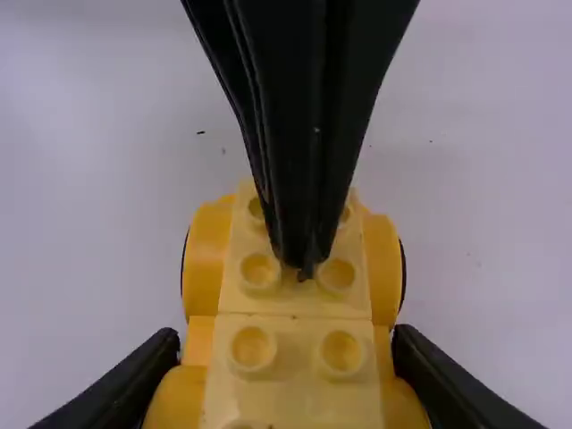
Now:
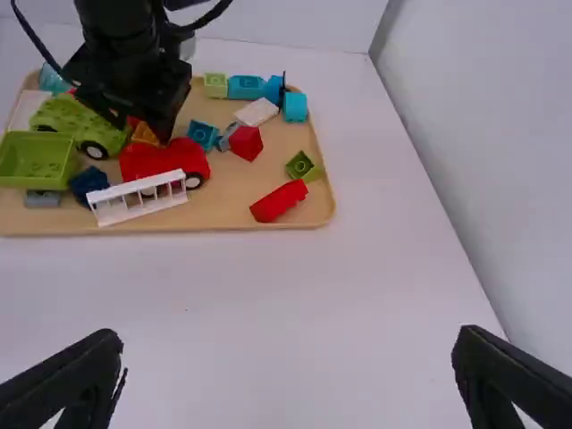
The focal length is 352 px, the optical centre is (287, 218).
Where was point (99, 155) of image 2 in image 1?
out of view
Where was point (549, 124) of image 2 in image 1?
out of view
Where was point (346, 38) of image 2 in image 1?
out of view
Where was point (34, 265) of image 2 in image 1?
out of view
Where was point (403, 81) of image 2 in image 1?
out of view
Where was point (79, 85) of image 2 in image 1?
moved
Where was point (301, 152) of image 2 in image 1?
out of view
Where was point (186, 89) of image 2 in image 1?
moved
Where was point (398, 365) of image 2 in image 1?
out of view
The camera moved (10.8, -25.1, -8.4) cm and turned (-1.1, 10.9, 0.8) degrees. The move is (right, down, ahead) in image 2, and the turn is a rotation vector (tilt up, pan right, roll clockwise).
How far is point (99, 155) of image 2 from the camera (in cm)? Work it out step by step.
Same point in image 1: out of view, so can't triangulate
Estimated depth ≈ 40.4 cm
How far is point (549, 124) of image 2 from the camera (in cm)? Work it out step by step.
Same point in image 1: out of view, so can't triangulate
Estimated depth ≈ 37.1 cm
